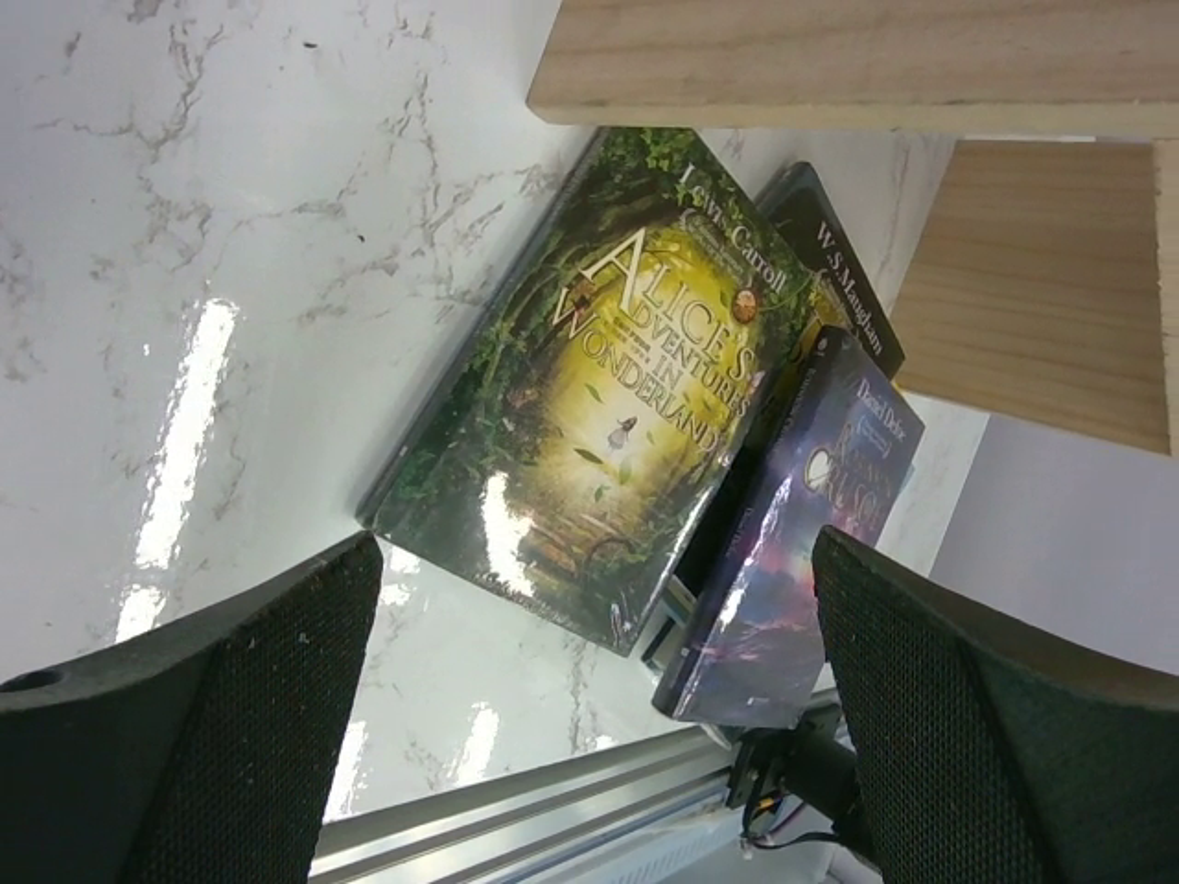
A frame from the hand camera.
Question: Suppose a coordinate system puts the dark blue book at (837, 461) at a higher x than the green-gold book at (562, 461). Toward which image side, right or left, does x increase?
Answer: Right

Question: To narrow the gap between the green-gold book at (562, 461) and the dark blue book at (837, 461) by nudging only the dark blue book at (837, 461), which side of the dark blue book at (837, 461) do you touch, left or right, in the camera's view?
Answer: Right

